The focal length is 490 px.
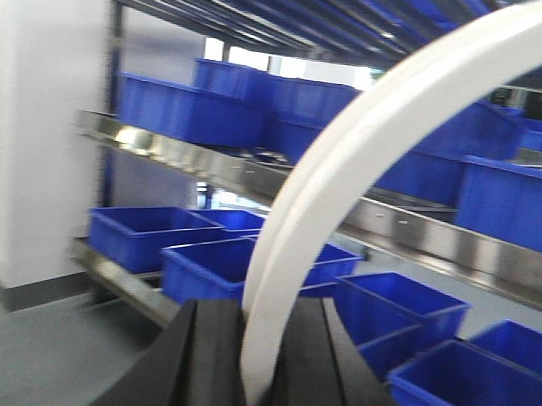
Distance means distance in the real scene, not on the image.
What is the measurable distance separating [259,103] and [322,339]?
1986mm

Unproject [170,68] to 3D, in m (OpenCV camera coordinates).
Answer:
(-0.468, -0.632, 2.290)

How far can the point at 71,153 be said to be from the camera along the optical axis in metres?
2.109

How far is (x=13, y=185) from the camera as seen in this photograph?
197.8 centimetres

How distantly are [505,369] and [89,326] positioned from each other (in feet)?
5.952

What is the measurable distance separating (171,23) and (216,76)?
0.296 meters

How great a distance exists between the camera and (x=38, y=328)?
2.281 meters

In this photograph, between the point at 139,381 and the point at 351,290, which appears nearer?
the point at 139,381

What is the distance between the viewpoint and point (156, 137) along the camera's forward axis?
155.5 cm

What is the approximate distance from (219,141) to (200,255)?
1.419ft

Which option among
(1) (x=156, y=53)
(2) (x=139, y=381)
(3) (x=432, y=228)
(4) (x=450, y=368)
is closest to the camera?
(2) (x=139, y=381)

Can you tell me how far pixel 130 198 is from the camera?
92.67 inches

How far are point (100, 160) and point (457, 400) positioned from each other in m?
1.640

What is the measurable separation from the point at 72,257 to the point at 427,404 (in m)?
1.532

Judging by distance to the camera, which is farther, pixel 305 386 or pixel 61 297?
pixel 61 297

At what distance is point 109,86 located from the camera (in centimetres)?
206.1

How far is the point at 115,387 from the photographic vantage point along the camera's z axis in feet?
0.257

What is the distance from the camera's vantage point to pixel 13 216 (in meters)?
2.017

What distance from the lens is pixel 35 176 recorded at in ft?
6.647

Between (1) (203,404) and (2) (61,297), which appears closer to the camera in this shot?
(1) (203,404)

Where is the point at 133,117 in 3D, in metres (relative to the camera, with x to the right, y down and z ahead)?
(-0.475, -0.297, 1.693)

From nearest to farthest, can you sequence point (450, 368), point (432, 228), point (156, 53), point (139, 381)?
point (139, 381) < point (432, 228) < point (450, 368) < point (156, 53)

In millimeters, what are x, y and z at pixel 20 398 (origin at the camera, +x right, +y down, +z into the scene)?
(-856, 670, 1687)
